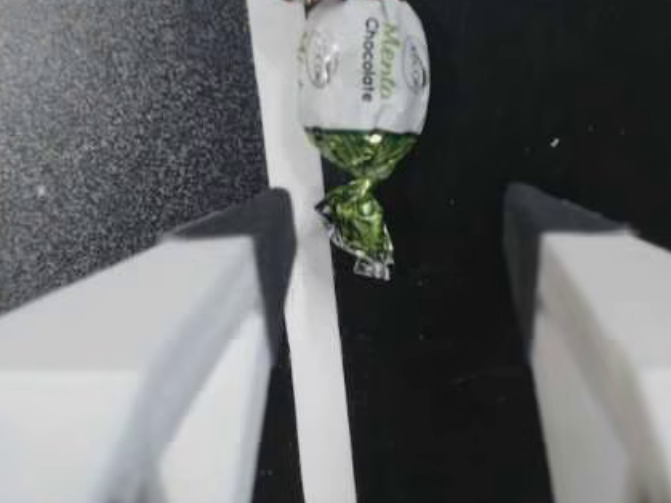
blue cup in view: no
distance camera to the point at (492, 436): 0.17 m
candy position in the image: (364, 68)
